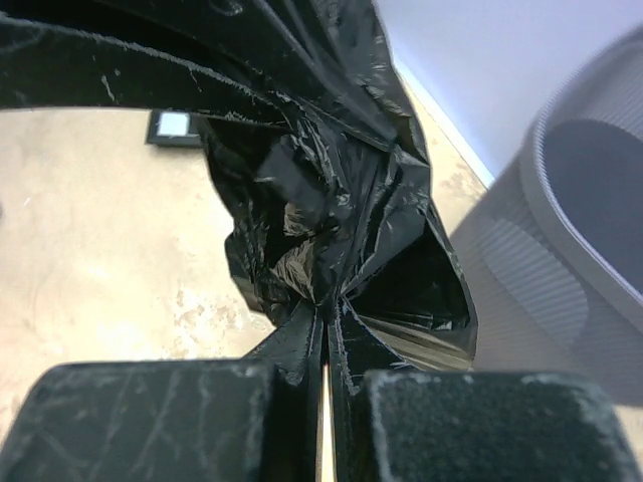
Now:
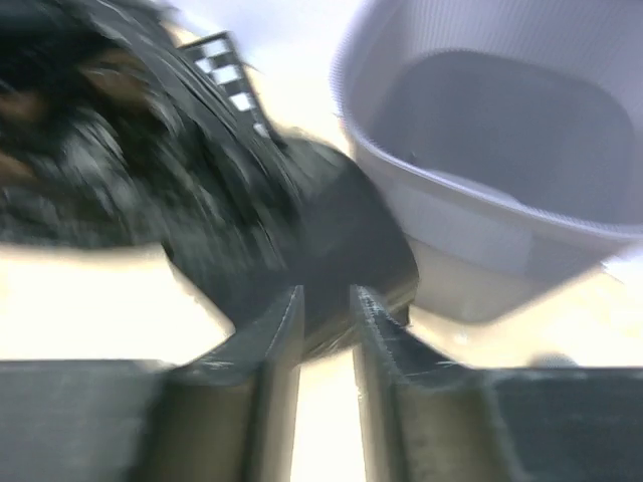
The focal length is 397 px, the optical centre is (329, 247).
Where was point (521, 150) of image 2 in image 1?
[619, 247]
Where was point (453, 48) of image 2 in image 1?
[617, 126]
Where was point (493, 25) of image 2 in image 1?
out of view
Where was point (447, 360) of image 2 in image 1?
on the gripper
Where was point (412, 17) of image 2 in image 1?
[606, 82]
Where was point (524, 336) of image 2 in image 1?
hidden
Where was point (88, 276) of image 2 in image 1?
[143, 180]
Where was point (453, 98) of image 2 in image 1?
[583, 171]
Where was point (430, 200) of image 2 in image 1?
[583, 287]
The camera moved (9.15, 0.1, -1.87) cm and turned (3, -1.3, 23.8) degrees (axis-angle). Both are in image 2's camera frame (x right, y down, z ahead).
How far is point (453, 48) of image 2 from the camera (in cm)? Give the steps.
In image 1: (617, 126)
Lens distortion: small
Without the rotation = (617, 126) rotated by (-3, 1.3, -23.8) degrees = (555, 40)
Shift in x = 555 - 453 = 102 px
Pixels from centre = 555 - 329 = 226 px
Depth = (focal length × move right - pixels from centre × move ahead) / shift = (397 × 9.15 - 226 × (-1.87)) / 102 = (3632.55 - (-422.62)) / 102 = 4055.17 / 102 = 39.8 cm
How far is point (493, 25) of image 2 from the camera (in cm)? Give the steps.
In image 1: out of view, so can't triangulate
Estimated depth ≈ 36.6 cm
